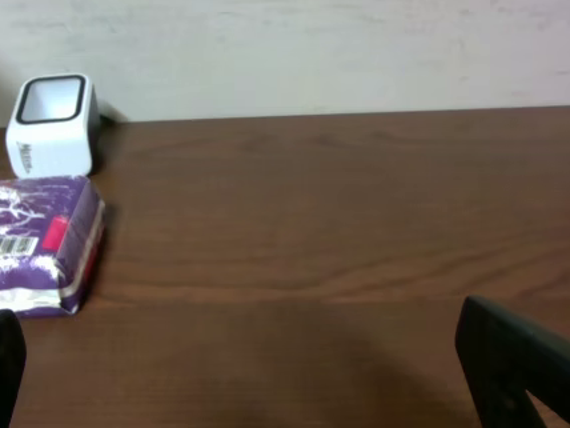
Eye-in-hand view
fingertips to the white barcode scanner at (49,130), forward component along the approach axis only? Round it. 37cm.
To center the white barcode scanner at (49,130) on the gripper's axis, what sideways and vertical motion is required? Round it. Left: 20cm, down: 7cm.
